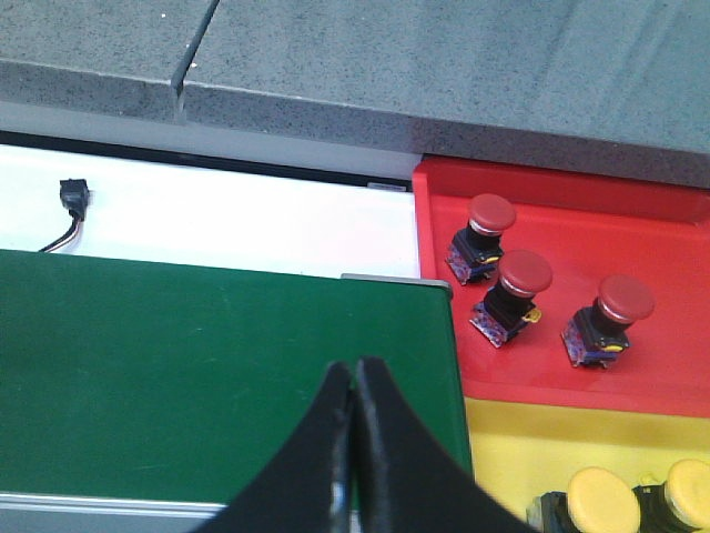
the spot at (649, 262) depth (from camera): 51 centimetres
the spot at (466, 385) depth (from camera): 37 centimetres
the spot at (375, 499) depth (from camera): 7 centimetres
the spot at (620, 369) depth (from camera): 43 centimetres
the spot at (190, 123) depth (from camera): 49 centimetres
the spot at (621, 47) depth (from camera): 61 centimetres
